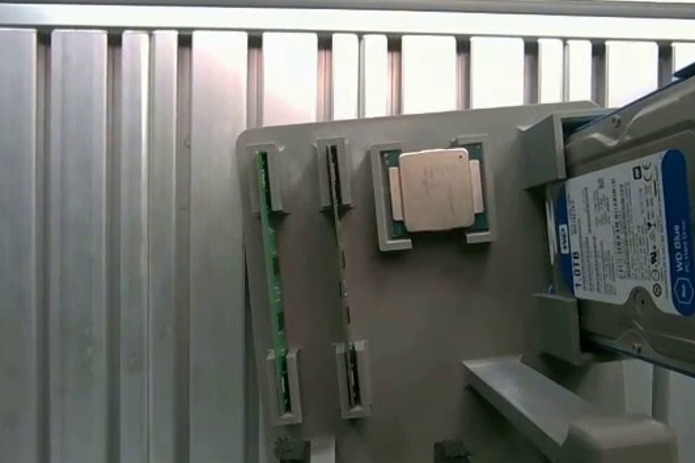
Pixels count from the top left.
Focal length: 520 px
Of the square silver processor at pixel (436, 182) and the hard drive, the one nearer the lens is the hard drive.
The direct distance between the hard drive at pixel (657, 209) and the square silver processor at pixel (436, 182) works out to 112 millimetres.
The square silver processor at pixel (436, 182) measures 50 millimetres across.
